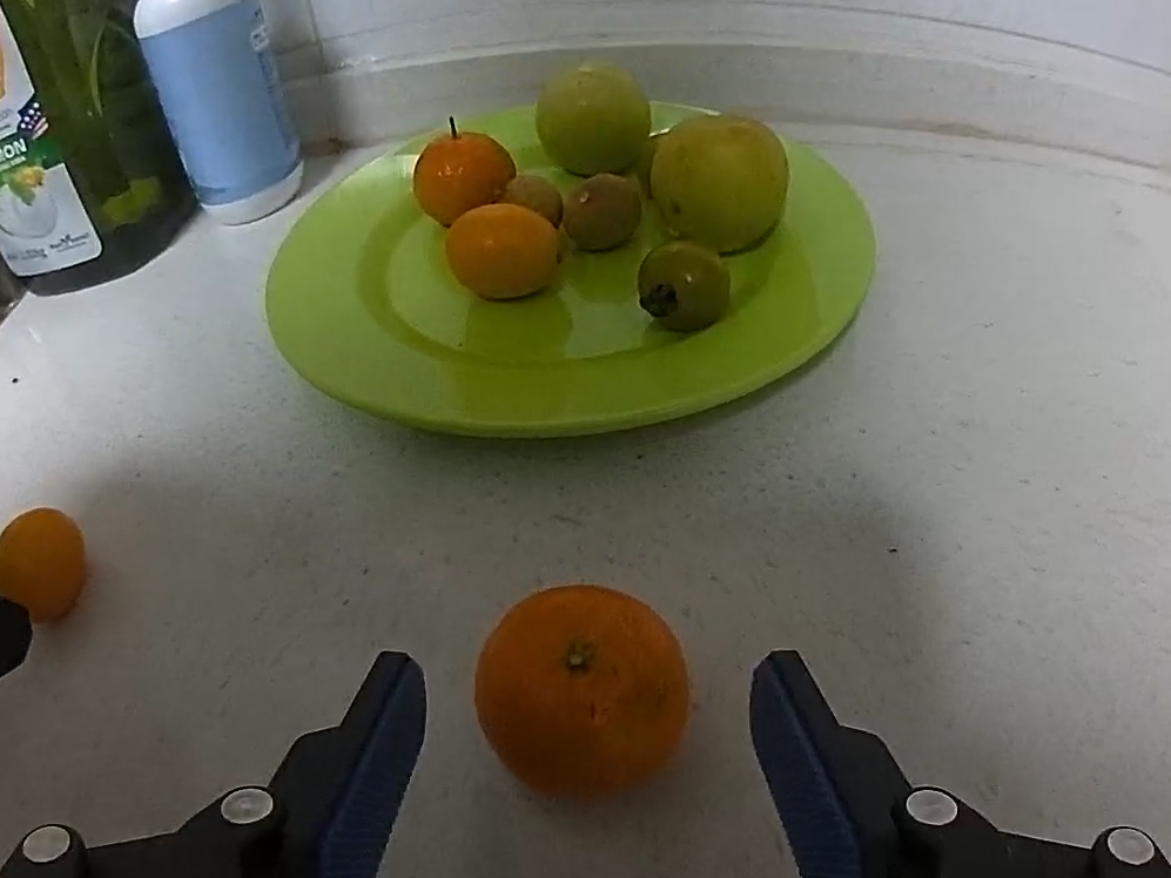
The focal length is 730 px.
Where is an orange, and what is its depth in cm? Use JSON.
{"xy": [579, 688], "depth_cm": 12.3}
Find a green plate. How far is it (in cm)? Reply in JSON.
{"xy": [364, 306], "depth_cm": 24.1}
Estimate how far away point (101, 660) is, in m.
0.169
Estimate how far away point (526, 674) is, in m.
0.127
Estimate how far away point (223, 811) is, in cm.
7.1
